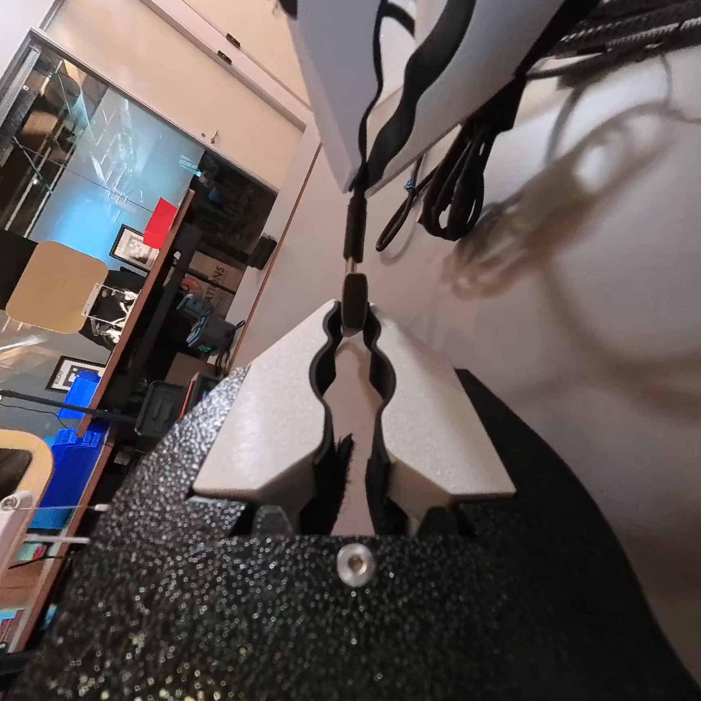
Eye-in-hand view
I'd like the distance from the camera to the grey hub near column 353, row 302.
[A] 12cm [B] 8cm [C] 4cm [D] 6cm
Answer:
A
Measure the straight-line distance from pixel column 182, row 100 to the grey hub near column 353, row 302.
[A] 455cm [B] 840cm
Answer:
A
does pixel column 260, row 168 sit closer to the lens than pixel column 265, row 460 does
[A] Yes [B] No
Answer:
B
Tell me the distance between pixel column 265, row 460 and pixel column 162, row 44.
[A] 222cm [B] 486cm
Answer:
B
